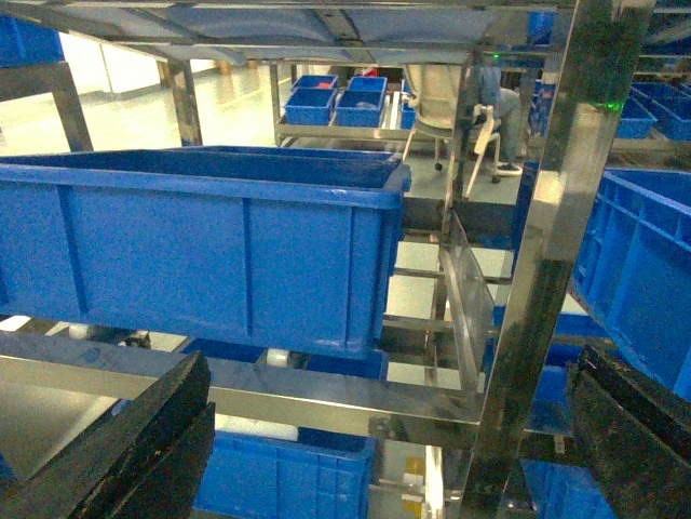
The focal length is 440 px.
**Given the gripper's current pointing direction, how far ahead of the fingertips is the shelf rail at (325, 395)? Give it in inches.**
8.3 inches ahead.

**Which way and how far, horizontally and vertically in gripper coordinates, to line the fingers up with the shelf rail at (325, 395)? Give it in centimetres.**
It's 3.5 centimetres left and 23.0 centimetres down.

